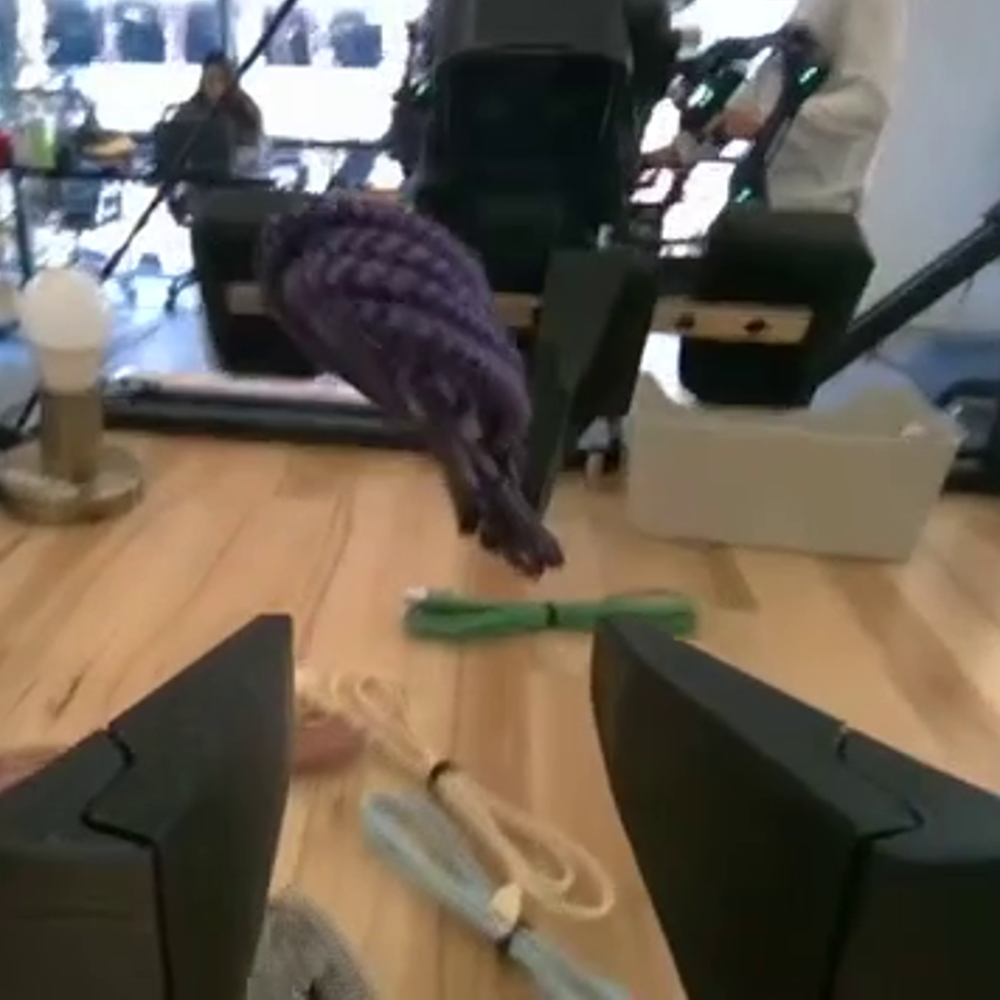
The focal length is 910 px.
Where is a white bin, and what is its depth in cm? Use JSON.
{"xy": [818, 478], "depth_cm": 55.7}
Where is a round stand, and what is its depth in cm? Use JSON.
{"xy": [43, 498], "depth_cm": 58.6}
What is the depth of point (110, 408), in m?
0.77
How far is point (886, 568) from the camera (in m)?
0.57
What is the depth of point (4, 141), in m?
3.90
